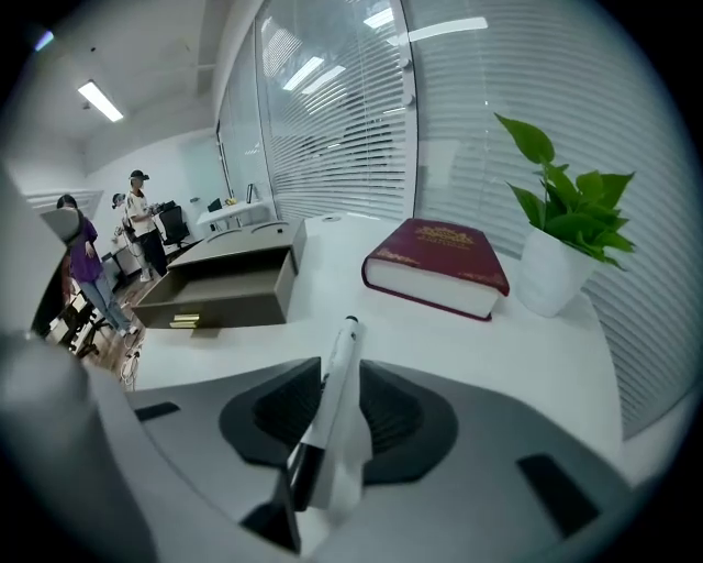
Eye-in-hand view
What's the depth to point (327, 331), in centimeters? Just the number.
16.2

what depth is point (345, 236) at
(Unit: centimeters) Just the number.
38.8

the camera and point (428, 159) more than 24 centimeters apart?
yes

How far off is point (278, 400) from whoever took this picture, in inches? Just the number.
2.5

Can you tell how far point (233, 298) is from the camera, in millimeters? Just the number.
145

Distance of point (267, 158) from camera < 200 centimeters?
yes

